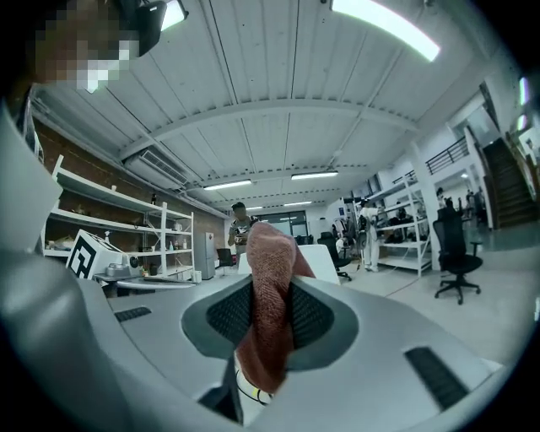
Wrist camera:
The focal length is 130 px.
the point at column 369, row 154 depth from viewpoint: 262 centimeters
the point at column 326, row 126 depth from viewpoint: 189 centimeters
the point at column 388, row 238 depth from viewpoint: 242 centimeters
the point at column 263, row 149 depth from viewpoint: 246 centimeters
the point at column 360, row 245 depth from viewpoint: 271 centimeters
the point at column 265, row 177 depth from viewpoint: 331 centimeters
